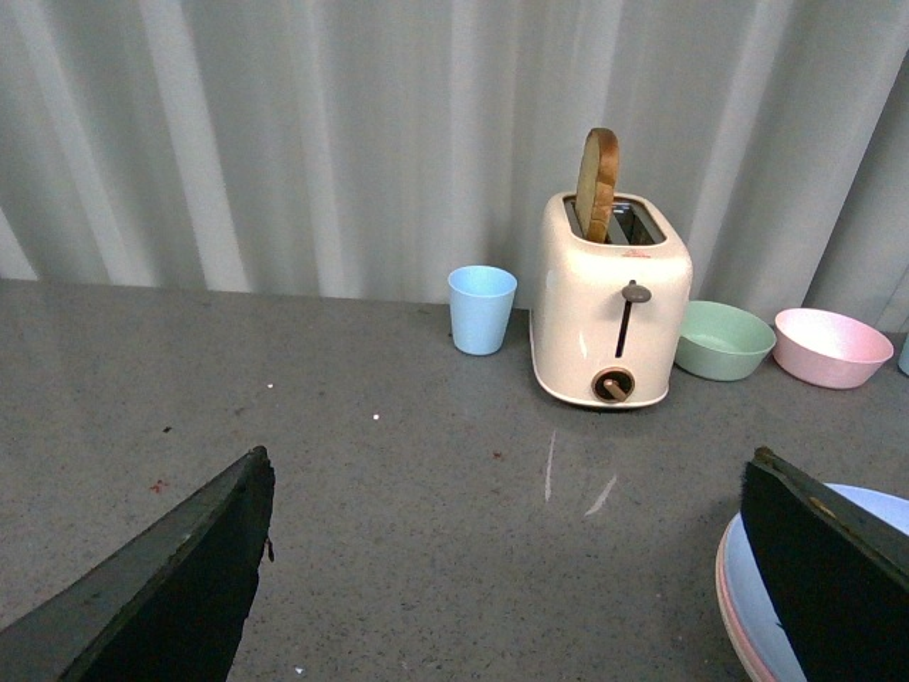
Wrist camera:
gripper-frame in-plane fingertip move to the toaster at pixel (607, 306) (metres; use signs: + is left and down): [-0.129, 0.151]
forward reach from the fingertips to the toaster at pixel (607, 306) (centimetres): 38.2
